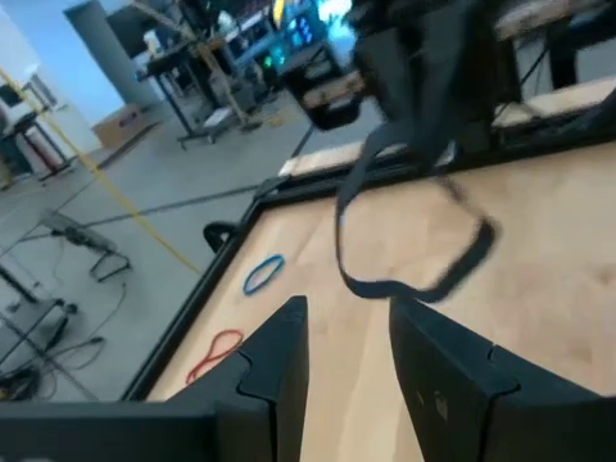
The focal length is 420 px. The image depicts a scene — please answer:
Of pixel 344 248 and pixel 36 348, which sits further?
pixel 36 348

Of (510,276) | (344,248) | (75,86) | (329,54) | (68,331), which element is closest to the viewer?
(329,54)

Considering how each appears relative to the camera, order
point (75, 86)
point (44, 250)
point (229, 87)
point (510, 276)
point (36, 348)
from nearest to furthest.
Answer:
point (510, 276) < point (36, 348) < point (44, 250) < point (229, 87) < point (75, 86)

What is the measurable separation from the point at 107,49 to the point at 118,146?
4.465ft

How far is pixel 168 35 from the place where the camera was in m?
4.29

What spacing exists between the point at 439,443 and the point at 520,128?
1.894 ft

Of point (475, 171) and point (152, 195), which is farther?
point (152, 195)

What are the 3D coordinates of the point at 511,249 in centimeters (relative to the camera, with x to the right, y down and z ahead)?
(20.7, 1.9, 42.2)

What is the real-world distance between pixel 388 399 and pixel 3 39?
6948mm

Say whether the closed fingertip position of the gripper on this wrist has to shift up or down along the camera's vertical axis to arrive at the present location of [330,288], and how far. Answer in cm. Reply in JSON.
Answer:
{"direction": "down", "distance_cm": 4.7}

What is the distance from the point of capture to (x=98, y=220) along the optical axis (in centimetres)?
410.5

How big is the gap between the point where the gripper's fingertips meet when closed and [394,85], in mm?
146

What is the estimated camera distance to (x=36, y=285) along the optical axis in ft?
9.75

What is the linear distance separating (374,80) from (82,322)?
9.277 feet

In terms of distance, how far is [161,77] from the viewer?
4510 millimetres

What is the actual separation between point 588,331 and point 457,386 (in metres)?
0.32

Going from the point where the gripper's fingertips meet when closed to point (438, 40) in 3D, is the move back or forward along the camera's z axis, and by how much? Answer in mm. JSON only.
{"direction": "forward", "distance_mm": 94}

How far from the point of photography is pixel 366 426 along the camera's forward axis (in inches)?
13.27

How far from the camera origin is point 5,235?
4317mm

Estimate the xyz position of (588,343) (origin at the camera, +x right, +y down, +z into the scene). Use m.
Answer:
(0.215, 0.086, 0.315)

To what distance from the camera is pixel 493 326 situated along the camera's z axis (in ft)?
1.18

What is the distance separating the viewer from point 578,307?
0.34m

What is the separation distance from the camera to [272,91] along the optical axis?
5.15 metres

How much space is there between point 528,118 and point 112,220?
13.144 ft

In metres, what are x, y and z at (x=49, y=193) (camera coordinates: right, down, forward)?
(-3.440, -0.503, 5.489)

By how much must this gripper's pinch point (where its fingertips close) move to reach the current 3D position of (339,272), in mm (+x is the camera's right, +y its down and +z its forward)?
(28, 31, 401)

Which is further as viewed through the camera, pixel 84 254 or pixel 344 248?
pixel 84 254
